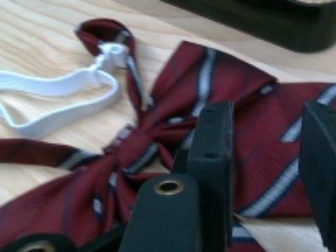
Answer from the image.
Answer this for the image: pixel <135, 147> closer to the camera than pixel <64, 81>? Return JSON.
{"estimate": true}
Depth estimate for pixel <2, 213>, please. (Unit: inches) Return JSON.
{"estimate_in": 5.5}
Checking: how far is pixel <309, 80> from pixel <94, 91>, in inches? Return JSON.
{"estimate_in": 4.1}
